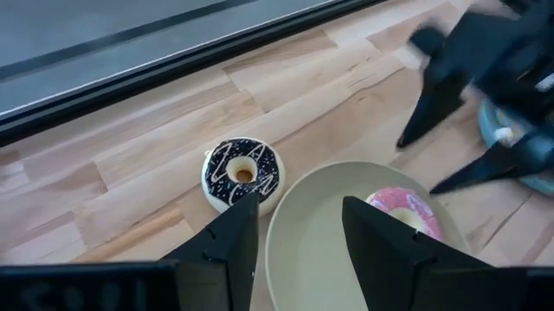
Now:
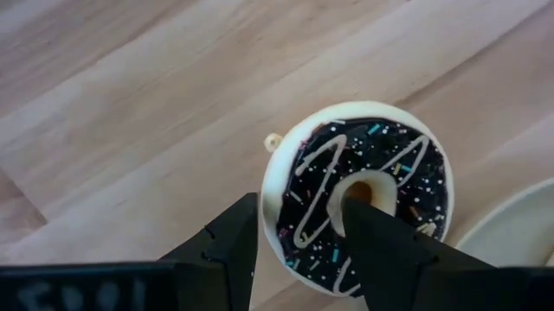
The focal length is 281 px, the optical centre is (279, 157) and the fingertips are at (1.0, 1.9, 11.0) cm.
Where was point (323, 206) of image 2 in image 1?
[224, 166]
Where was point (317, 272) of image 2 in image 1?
[221, 193]
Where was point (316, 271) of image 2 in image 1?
[220, 192]
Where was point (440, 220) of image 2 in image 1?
[275, 174]
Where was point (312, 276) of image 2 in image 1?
[219, 194]
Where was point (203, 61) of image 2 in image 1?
[184, 133]
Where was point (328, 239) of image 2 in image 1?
[226, 179]
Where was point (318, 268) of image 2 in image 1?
[221, 191]
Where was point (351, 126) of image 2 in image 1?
[233, 140]
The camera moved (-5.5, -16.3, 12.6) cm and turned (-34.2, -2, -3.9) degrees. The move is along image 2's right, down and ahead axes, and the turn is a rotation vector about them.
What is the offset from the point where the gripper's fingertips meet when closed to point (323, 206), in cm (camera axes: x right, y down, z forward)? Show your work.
In image 1: (224, 166)
Lens distortion: small
Corrected for the turn = (224, 166) rotated by (34.2, 2, 3.9) degrees = (231, -25)
Shift in y = -25 − 206 = -231 px
Pixels from centre = -25 − 157 = -182 px
Depth = (focal length × move down − pixels from centre × move ahead) ÷ shift = (281 × (-16.3) − (-182) × 12.6) ÷ (-231) = (-4580.3 − (-2293.2)) ÷ (-231) = -2287.1 ÷ (-231) = 9.9 cm
Right of the camera = (x − centre x) × depth ÷ focal length = (323 − 279) × 9.9 ÷ 281 = 1.6 cm
Down from the camera = (y − centre y) × depth ÷ focal length = (206 − 157) × 9.9 ÷ 281 = 1.7 cm
From the fingertips = (right, down, depth) − fingertips = (1.6, 1.7, 9.9) − (1.0, 1.9, 11.0) = (0.6, -0.2, -1.1) cm
If I closed now, would that point be between the fingertips? yes
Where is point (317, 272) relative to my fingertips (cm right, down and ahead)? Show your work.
In image 1: (221, 193)
Lens distortion: small
Corrected for the turn = (221, 193) rotated by (34.2, 2, 3.9) degrees = (229, 10)
Shift in y = 10 − 272 = -262 px
Pixels from centre = 10 − 157 = -147 px
Depth = (focal length × move down − pixels from centre × move ahead) ÷ shift = (281 × (-16.3) − (-147) × 12.6) ÷ (-262) = (-4580.3 − (-1852.2)) ÷ (-262) = -2728.1 ÷ (-262) = 10.4 cm
Right of the camera = (x − centre x) × depth ÷ focal length = (317 − 279) × 10.4 ÷ 281 = 1.4 cm
Down from the camera = (y − centre y) × depth ÷ focal length = (272 − 157) × 10.4 ÷ 281 = 4.3 cm
From the fingertips = (right, down, depth) − fingertips = (1.4, 4.3, 10.4) − (1.0, 1.9, 11.0) = (0.4, 2.4, -0.6) cm
If I closed now, would that point be between the fingertips? no
